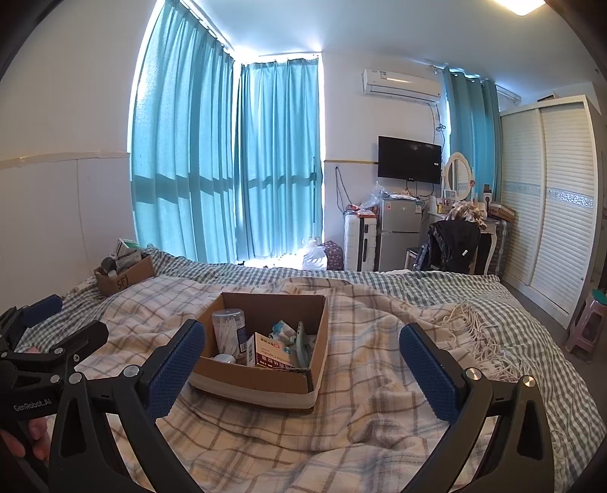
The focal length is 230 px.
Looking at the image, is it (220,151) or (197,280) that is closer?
(197,280)

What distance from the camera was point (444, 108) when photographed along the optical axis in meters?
1.920

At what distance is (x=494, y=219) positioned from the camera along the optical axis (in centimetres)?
189.6

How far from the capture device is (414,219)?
6.579 ft

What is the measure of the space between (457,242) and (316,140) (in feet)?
5.890

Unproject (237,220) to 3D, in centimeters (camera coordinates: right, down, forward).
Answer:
(-72.9, -38.1, 252.2)

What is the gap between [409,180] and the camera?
2187mm

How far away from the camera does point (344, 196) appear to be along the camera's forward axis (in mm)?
2376

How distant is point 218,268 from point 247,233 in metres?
1.826

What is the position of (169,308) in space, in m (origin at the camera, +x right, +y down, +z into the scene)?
(-0.346, 0.140, 0.526)

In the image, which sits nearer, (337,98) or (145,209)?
(145,209)

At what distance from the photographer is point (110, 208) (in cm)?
74.6

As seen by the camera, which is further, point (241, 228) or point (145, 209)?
point (241, 228)

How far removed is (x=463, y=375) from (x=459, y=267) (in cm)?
153.6

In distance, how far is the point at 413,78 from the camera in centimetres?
176.0

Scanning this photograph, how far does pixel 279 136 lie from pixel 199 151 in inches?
41.02

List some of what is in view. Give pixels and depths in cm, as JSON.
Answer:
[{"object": "red-and-white medicine carton", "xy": [271, 355], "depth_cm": 33.5}]

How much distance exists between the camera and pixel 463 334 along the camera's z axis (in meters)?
0.371
